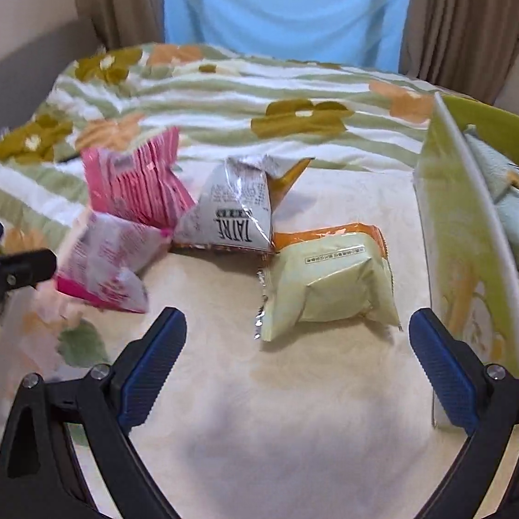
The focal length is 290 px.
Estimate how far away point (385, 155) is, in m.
0.642
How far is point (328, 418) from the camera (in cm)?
17.3
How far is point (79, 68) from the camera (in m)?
0.725
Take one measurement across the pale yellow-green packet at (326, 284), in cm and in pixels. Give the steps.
True size: about 9.6 cm
Endpoints: (264, 292), (391, 277)
Apparent size = sqrt((391 - 264)^2 + (292 - 277)^2) = 128 px
